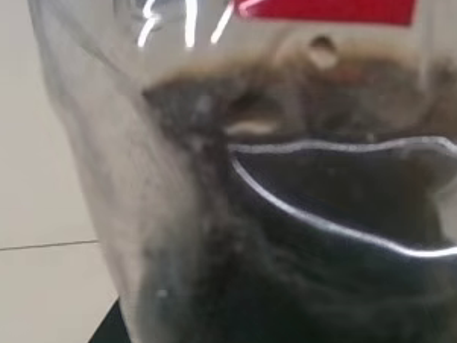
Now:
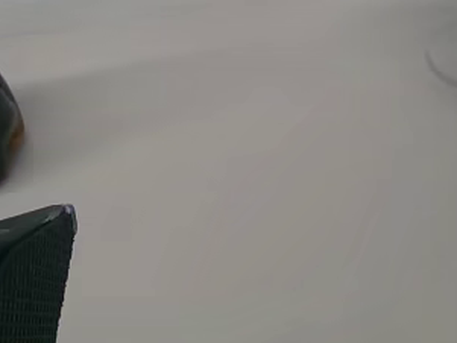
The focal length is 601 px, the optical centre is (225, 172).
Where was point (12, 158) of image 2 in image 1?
out of view
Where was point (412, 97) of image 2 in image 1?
out of view
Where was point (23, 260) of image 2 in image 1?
on the gripper
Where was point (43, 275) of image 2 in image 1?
on the gripper
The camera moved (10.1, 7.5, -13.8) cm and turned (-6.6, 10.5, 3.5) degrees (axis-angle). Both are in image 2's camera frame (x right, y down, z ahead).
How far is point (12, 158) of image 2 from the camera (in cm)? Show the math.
Match in image 1: out of view, so can't triangulate
Depth ≈ 24.9 cm
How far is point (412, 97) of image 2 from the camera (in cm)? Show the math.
Match in image 1: out of view, so can't triangulate
Depth ≈ 26.4 cm
